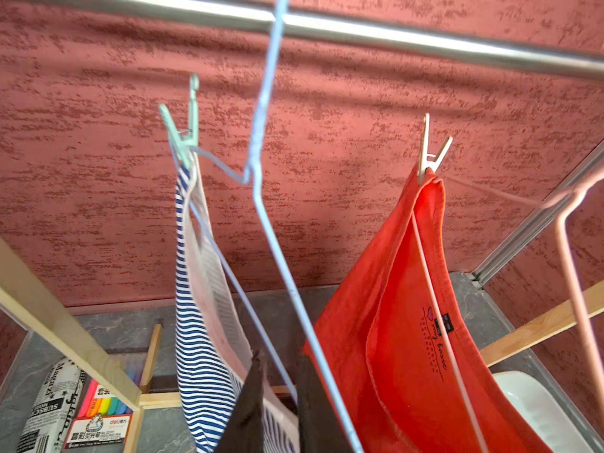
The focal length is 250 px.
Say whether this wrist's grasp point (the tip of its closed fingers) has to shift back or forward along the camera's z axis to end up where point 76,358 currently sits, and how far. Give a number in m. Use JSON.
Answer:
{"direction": "forward", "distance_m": 0.155}

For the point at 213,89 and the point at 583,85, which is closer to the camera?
the point at 213,89

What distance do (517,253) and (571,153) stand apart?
0.29m

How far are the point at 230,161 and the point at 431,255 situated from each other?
0.983 feet

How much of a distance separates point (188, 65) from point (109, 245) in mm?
351

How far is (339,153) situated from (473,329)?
0.59 meters

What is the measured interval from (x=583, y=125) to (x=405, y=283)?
523 mm

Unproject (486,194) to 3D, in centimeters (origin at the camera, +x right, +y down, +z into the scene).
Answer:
(40.5, -6.7, 60.1)

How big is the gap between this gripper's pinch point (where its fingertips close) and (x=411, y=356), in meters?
0.23

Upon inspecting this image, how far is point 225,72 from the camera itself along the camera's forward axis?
0.31m

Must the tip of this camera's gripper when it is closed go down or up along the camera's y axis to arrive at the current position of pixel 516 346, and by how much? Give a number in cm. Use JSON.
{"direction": "down", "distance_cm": 12.2}

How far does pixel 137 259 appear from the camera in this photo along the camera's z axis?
491 mm

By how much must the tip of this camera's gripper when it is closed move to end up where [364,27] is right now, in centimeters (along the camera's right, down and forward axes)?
(3.1, -12.2, 0.4)

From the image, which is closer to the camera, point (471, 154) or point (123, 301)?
point (471, 154)

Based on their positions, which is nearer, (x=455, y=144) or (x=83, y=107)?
(x=83, y=107)

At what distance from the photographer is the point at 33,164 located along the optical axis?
324mm

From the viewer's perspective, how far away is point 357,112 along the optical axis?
38.7 cm

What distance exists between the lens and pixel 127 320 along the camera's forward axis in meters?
0.53

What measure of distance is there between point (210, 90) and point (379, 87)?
9.18 inches

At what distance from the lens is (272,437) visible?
0.10 meters

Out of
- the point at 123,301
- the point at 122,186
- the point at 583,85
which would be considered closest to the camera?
the point at 122,186

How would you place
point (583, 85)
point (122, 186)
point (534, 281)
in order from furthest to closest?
point (534, 281)
point (583, 85)
point (122, 186)

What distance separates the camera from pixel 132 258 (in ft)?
1.59

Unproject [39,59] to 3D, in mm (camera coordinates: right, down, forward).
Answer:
(-290, -172, 254)

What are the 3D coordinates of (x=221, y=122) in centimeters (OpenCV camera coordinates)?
(-11.4, -13.7, 34.7)

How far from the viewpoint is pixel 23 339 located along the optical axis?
0.50 metres

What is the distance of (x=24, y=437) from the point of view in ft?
1.18
